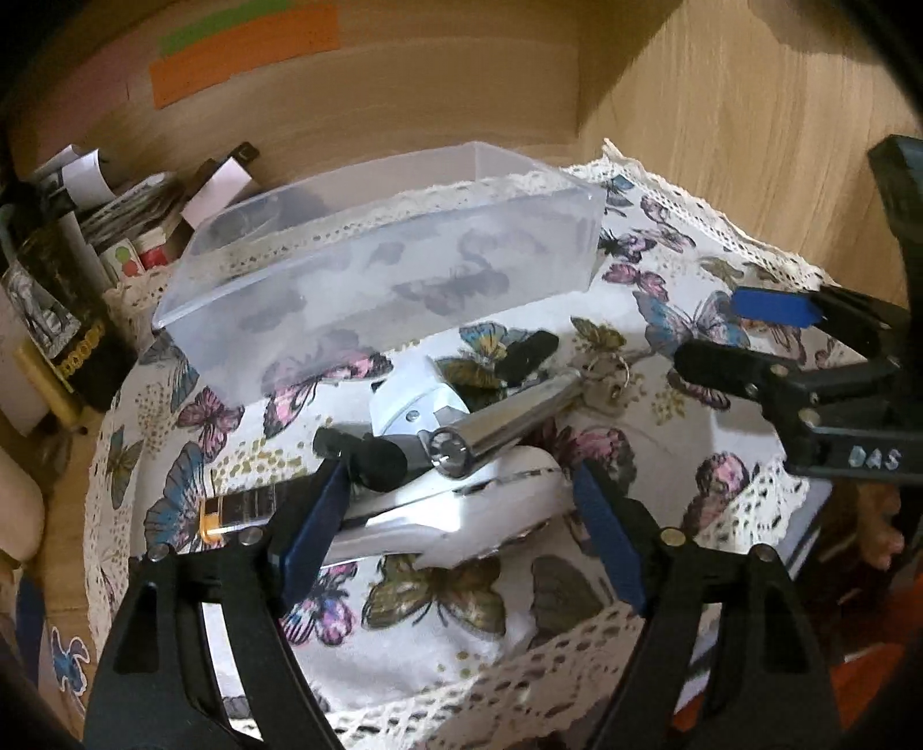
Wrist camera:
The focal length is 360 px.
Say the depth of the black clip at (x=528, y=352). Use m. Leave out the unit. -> 0.196
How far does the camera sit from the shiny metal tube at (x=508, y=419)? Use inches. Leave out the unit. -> 4.5
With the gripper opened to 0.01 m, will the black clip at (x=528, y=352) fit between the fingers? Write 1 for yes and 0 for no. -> 0
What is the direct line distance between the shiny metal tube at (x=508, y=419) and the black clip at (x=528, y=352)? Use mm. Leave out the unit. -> 88
